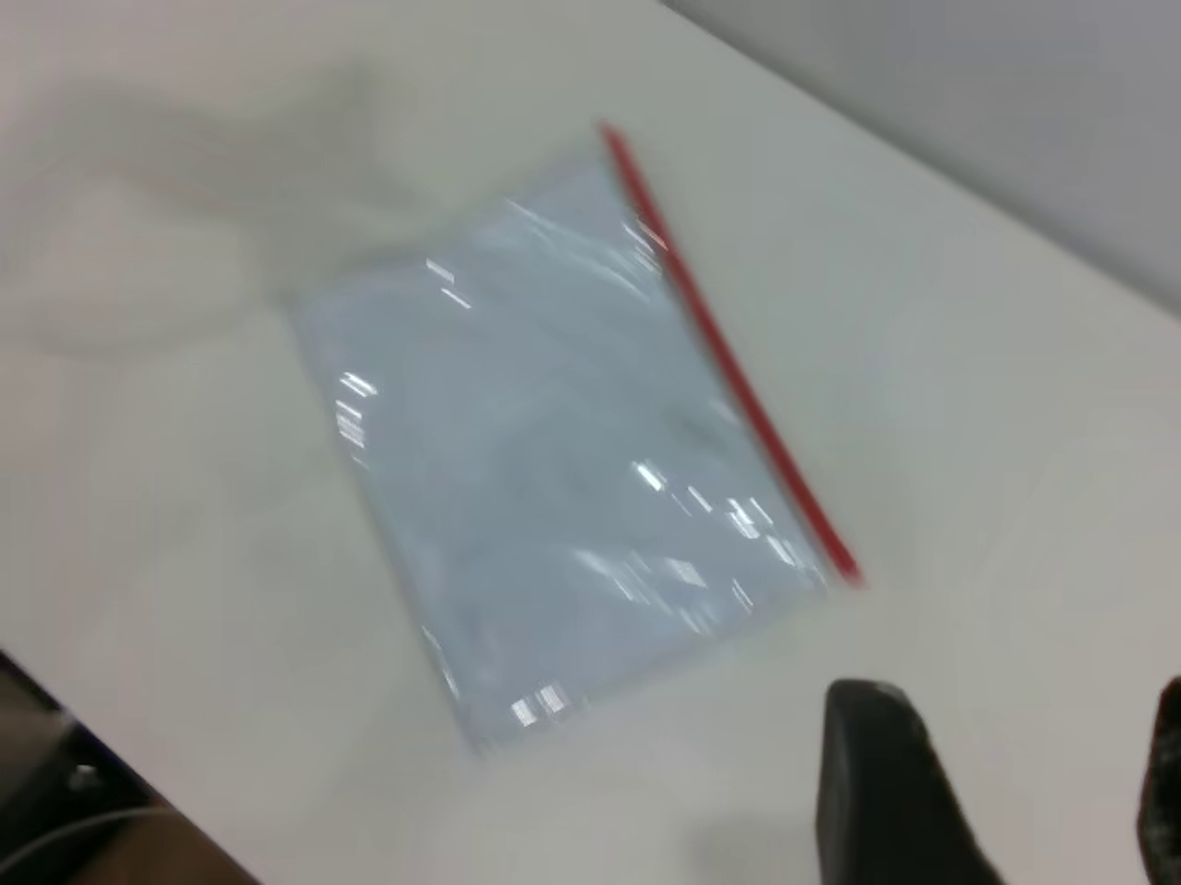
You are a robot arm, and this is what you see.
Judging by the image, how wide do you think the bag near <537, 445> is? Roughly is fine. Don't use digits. Twenty-three centimetres.
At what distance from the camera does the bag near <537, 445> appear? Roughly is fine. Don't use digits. Sixty-six centimetres.
